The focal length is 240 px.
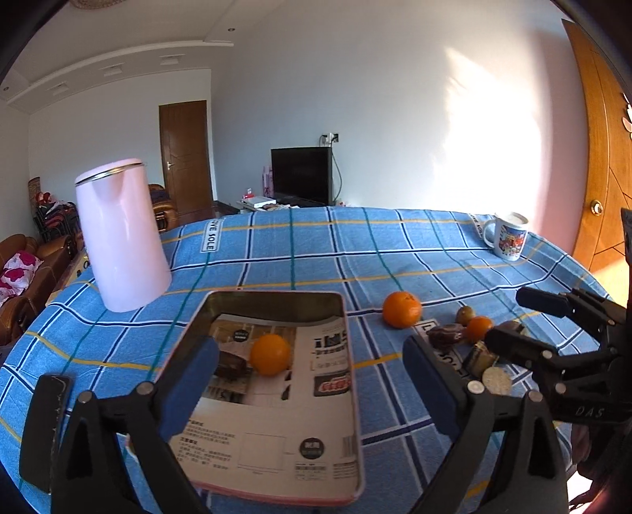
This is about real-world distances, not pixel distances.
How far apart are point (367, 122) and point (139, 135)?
363.8 centimetres

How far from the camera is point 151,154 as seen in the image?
3.025 metres

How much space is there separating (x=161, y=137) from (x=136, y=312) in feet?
13.798

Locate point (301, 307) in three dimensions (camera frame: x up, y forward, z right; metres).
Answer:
(-0.040, 0.262, -0.008)

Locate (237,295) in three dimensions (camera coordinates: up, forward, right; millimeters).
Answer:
(-28, 260, -79)

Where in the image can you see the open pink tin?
(351, 399)

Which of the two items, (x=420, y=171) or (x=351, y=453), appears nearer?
(x=351, y=453)

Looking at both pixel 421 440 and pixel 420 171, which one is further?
pixel 420 171

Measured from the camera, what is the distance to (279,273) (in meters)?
0.381

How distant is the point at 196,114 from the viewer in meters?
3.253

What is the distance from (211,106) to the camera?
3.322 m

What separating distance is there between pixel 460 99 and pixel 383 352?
53.29 inches

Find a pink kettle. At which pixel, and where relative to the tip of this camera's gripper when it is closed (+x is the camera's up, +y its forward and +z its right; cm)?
(121,233), offset (8.6, 12.4, -25.8)

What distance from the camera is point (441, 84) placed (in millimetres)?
865

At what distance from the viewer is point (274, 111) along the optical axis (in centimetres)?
206.9

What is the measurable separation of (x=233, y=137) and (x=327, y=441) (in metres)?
3.638

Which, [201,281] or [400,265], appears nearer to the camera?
[201,281]

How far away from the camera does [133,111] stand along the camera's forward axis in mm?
2464

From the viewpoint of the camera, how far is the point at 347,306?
302 millimetres
